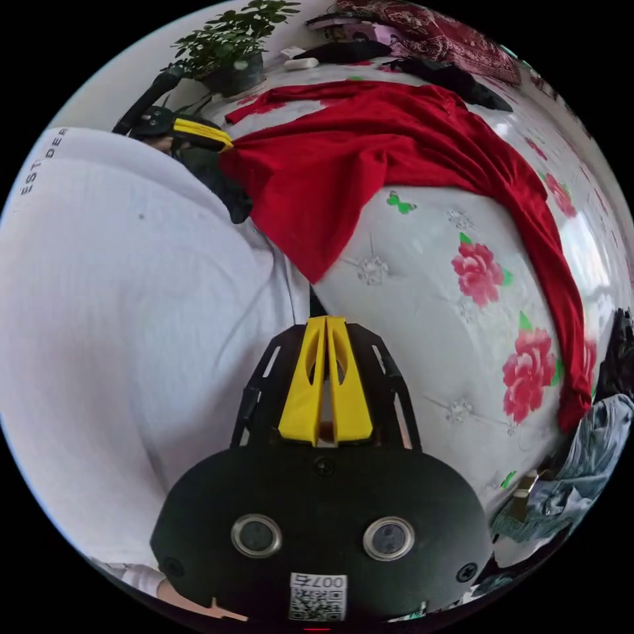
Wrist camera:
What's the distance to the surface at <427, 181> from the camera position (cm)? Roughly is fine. 18 cm
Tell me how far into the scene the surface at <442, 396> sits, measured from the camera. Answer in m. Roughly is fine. 0.17 m
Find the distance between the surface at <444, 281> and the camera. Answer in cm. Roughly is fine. 18 cm
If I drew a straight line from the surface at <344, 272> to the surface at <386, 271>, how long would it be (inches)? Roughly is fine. 2 in
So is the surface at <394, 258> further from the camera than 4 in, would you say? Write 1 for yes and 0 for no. 1
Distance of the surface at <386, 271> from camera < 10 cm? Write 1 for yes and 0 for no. 0
